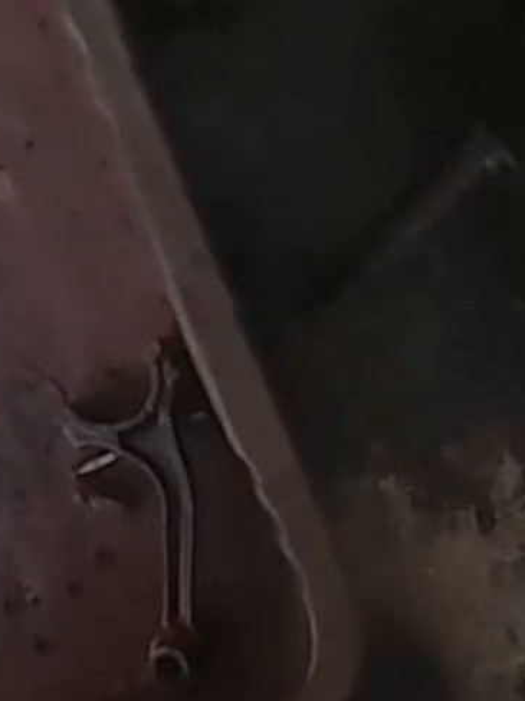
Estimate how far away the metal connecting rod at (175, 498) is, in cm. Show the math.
Edges: (154, 356), (188, 675)
Physical size: about 16.1 cm
Size in the image = sqrt((188 - 154)^2 + (675 - 356)^2) = 321 px
Focal length: about 1140 px
Distance from the camera = focal length * physical size / size in the image = 1140 * 16.1 / 321 = 57.2 cm
